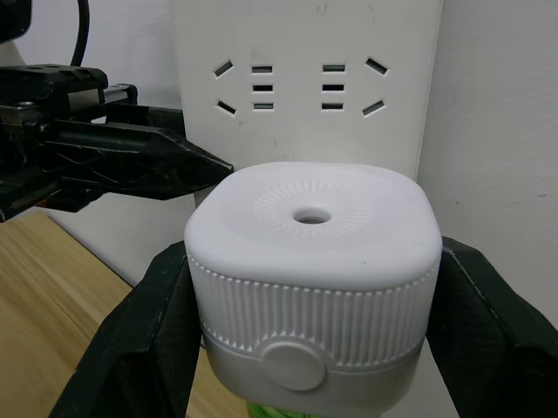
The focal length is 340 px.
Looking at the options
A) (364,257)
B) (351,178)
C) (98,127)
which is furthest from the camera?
(98,127)

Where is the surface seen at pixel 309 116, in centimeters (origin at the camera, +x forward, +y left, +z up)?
(11.5, -1.0, 3.2)

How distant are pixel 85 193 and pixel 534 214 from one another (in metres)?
0.188

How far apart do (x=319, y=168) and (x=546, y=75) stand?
9.4 centimetres

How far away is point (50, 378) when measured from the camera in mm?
299

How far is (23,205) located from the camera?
11.6cm

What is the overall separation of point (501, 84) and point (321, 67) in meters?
0.075

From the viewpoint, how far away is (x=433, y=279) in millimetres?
69

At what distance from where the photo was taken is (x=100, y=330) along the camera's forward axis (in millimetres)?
62

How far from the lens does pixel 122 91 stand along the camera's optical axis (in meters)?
0.172

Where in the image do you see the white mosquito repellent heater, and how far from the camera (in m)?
(309, 261), 0.063 m

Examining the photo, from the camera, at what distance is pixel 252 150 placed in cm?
12.3

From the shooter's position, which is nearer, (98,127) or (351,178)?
(351,178)

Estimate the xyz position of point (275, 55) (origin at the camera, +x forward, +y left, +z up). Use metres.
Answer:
(0.109, 0.002, 0.050)

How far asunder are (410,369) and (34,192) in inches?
5.20

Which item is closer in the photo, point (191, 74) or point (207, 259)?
point (207, 259)

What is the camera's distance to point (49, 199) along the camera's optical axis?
132 mm

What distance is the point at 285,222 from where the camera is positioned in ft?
0.250
